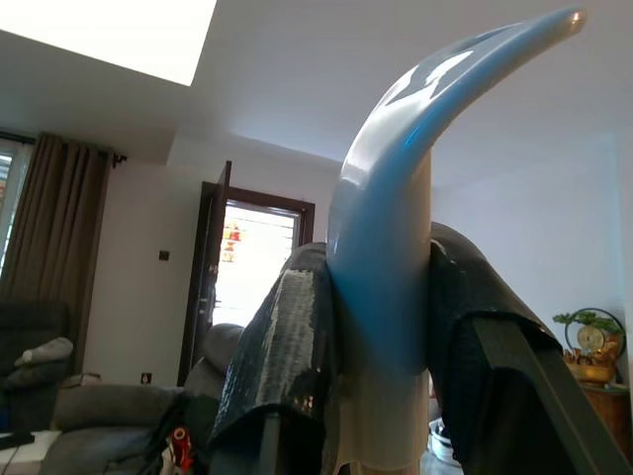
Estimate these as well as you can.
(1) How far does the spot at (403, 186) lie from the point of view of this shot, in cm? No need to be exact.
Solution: 7 centimeters
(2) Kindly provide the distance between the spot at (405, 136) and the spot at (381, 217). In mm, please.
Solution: 14 millimeters
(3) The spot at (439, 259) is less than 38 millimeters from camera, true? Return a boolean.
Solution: False
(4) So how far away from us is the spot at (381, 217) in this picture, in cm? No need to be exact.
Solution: 7 centimeters
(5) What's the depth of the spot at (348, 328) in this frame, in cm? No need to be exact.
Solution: 8 centimeters
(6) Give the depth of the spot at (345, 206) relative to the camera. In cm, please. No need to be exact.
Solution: 7 centimeters
